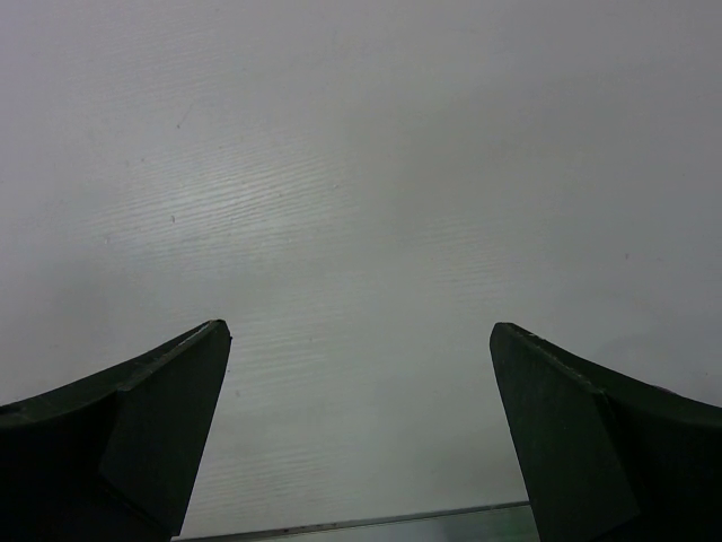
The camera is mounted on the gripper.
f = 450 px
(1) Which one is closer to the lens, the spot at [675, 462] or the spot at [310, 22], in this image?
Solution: the spot at [675, 462]
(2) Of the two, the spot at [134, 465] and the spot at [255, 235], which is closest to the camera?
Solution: the spot at [134, 465]
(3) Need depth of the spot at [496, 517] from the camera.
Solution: 277 mm
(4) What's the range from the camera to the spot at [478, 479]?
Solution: 279 mm
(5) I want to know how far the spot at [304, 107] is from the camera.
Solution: 308 mm
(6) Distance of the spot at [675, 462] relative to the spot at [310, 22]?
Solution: 330 mm
